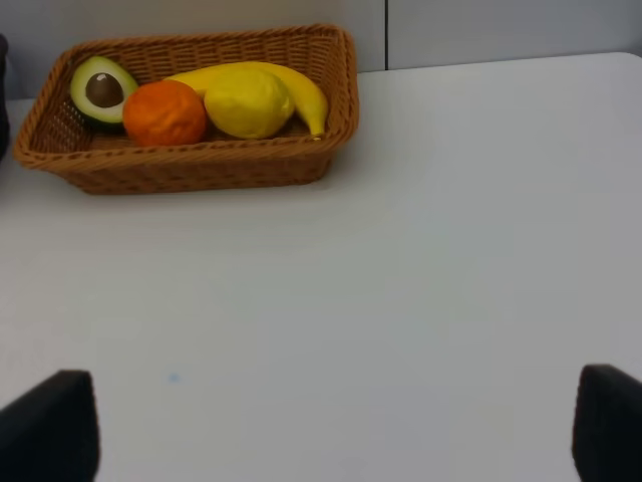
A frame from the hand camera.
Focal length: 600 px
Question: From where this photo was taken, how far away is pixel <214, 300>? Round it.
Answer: around 19 in

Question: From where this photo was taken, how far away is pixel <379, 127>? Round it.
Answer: around 24 in

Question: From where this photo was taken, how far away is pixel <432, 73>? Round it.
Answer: around 26 in

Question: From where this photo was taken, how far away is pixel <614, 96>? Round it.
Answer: around 24 in

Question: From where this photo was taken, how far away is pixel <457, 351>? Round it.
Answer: around 17 in

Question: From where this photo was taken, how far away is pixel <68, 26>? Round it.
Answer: around 25 in

